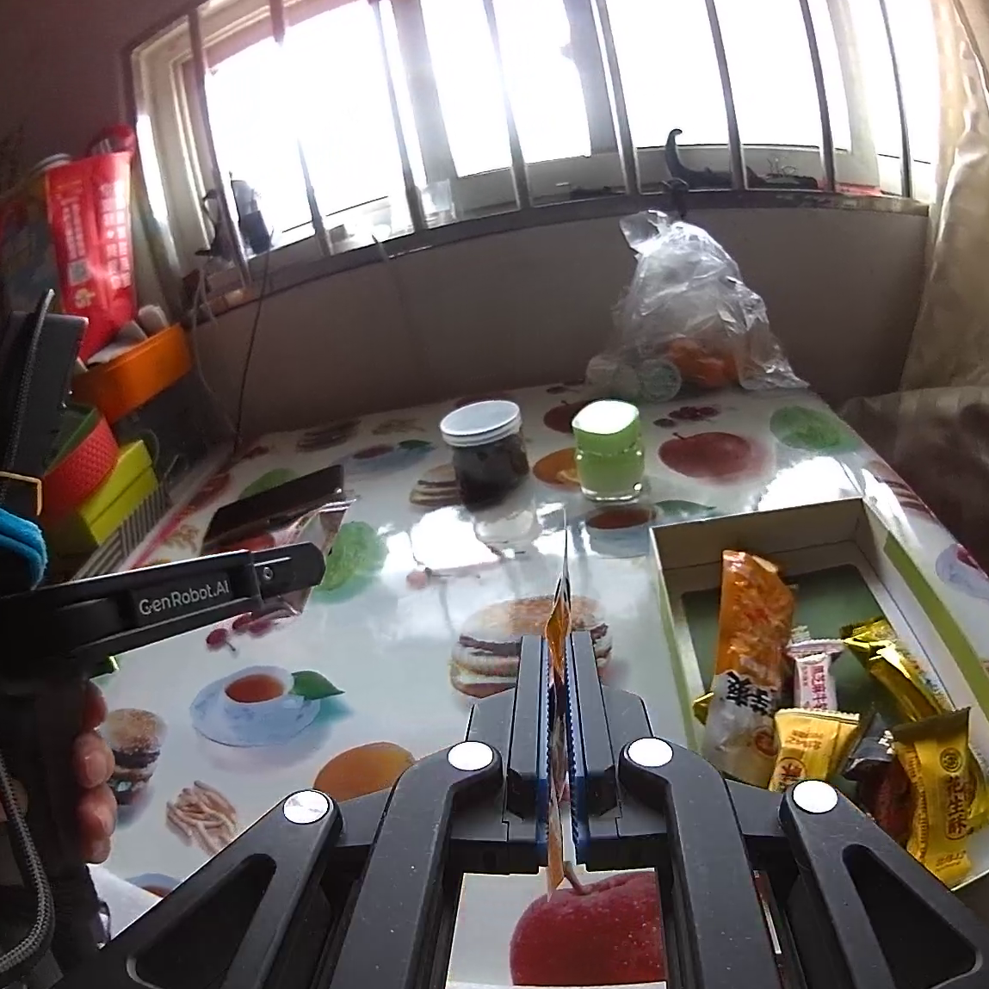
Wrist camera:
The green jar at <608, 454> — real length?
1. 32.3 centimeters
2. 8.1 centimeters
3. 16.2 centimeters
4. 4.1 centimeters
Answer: 2. 8.1 centimeters
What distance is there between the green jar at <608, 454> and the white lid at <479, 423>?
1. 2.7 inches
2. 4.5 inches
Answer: 2. 4.5 inches
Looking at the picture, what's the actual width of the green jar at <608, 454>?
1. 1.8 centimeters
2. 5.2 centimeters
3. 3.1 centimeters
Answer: 2. 5.2 centimeters
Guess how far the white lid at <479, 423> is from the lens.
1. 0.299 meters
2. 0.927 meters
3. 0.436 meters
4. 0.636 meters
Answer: 3. 0.436 meters
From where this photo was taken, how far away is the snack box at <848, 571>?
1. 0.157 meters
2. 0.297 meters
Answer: 2. 0.297 meters
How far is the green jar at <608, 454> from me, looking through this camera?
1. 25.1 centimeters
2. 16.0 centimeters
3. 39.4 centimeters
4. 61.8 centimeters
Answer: 3. 39.4 centimeters
